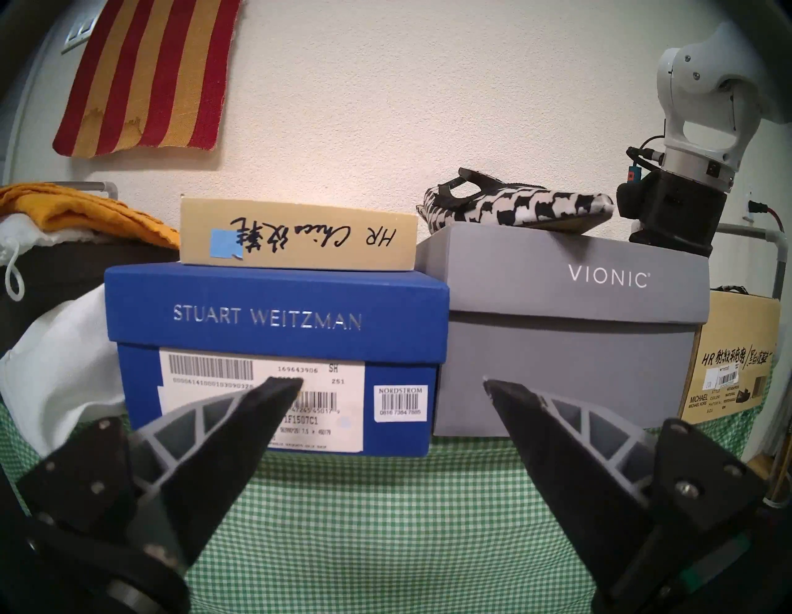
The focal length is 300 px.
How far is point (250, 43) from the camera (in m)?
0.388
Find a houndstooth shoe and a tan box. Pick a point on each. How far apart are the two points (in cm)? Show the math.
Houndstooth shoe: at (523, 212), depth ≈ 15.5 cm
Tan box: at (224, 233), depth ≈ 16.4 cm
Difference across the image ≈ 16.6 cm
Depth difference = 16.4 - 15.5 = 0.9 cm
Distance = √(difference across the image² + depth difference²) = √(16.6² + 0.9²) = 16.6 cm
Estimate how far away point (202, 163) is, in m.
0.424
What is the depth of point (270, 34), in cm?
38.7
